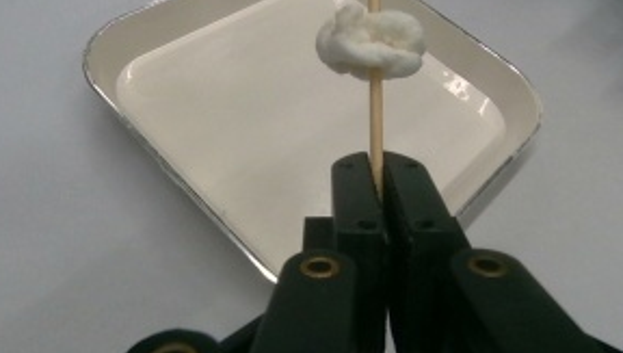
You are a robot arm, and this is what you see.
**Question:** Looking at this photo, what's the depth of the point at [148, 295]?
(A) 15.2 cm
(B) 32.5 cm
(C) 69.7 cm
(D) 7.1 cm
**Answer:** A

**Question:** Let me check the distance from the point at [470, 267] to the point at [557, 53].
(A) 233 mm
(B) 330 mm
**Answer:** A

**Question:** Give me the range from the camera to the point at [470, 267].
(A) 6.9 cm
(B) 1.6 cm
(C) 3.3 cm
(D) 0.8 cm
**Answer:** A

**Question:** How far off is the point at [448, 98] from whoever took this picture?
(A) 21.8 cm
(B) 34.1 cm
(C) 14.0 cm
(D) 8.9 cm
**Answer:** A

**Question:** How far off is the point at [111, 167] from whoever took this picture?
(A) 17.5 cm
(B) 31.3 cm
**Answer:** A

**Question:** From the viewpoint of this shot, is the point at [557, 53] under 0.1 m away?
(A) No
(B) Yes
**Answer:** A

